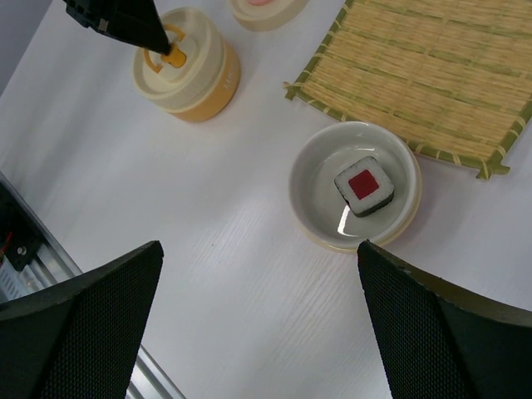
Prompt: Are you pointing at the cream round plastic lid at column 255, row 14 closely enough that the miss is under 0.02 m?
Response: no

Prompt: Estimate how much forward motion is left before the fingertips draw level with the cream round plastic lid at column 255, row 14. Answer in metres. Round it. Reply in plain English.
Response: Close to 0.35 m.

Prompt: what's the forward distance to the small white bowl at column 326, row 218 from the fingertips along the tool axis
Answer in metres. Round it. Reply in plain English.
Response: Something like 0.11 m.

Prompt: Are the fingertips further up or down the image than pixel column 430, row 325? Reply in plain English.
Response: In the image, the fingertips appear further up.

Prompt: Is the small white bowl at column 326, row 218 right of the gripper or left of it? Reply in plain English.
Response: The small white bowl at column 326, row 218? right.

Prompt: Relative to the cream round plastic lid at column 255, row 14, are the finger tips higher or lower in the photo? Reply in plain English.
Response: The finger tips are lower in the photo.

